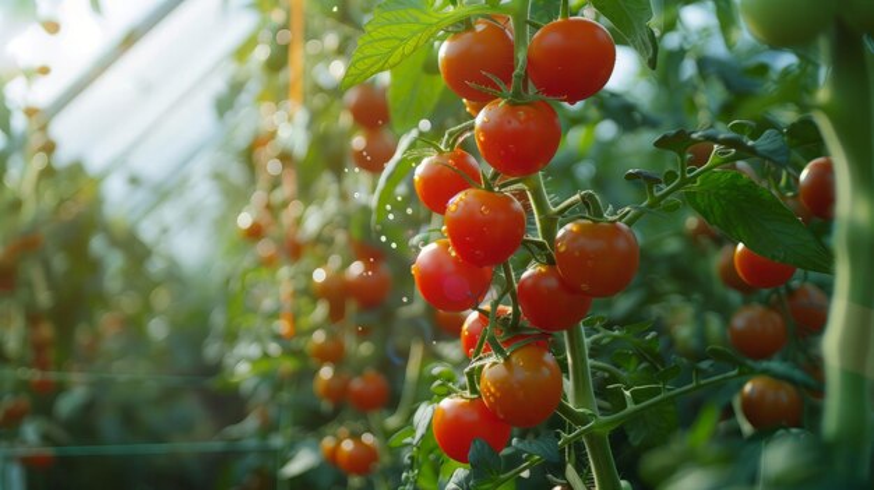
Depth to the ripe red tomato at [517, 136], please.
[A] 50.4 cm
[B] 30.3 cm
A
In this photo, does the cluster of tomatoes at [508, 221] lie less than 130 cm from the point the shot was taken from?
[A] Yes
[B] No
A
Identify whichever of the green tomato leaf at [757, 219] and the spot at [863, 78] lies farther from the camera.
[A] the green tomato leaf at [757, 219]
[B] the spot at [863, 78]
A
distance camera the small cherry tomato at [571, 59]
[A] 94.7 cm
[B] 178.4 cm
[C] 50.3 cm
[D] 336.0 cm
C
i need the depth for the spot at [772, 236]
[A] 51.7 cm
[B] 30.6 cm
A
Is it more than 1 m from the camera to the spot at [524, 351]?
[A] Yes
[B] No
B
